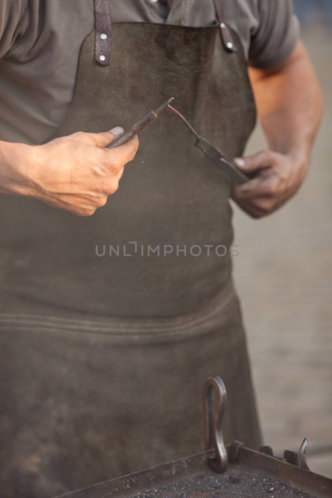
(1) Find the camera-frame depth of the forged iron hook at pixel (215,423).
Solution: 4 feet.
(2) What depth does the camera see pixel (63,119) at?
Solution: 4 feet.
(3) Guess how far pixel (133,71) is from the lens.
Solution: 4 feet.
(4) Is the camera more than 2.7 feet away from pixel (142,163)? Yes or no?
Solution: Yes.
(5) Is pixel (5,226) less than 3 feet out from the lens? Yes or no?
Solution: No.
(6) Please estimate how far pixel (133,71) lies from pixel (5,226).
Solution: 1 foot.
